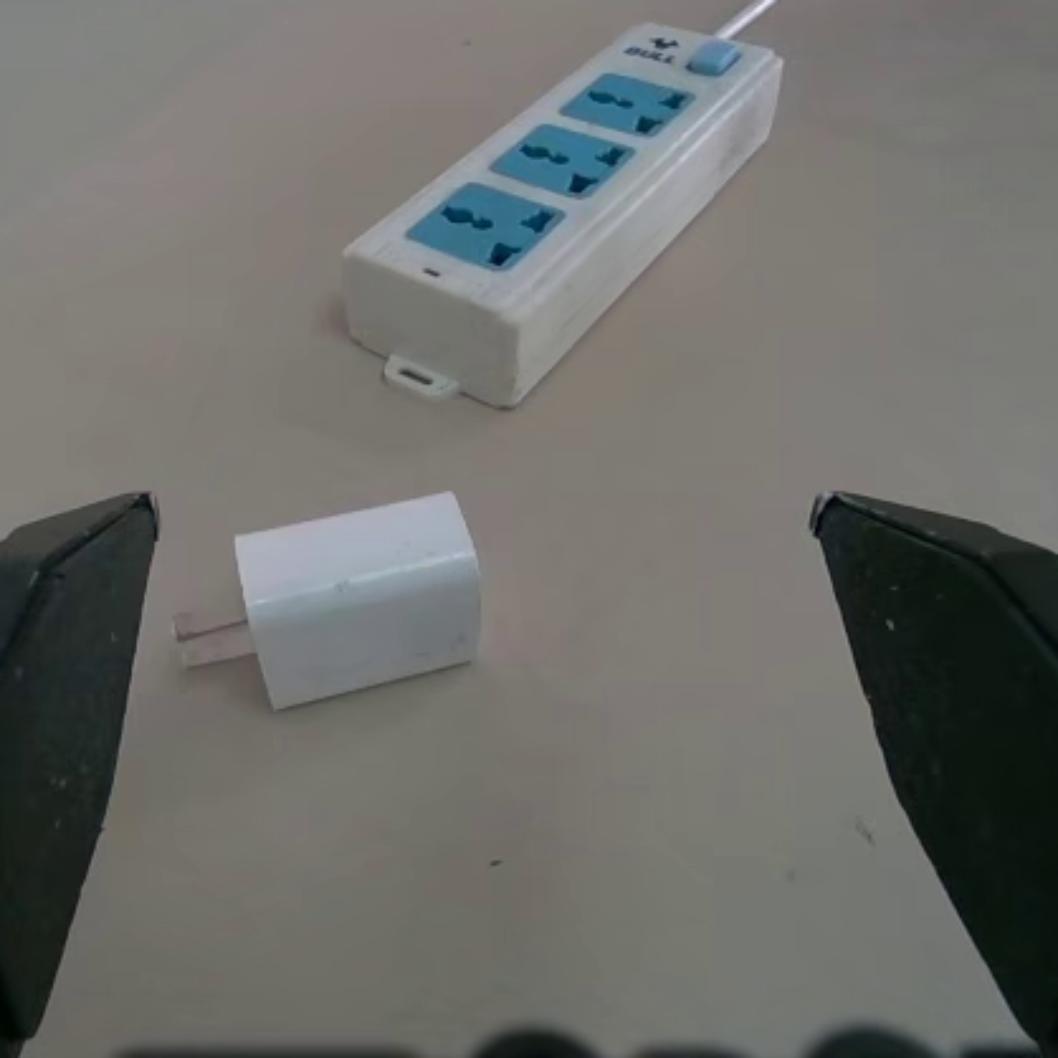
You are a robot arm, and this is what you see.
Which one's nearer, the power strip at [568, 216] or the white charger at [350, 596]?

the white charger

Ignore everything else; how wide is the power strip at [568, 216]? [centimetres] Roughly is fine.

6 centimetres

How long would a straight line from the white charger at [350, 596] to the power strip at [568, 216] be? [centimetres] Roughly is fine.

14 centimetres

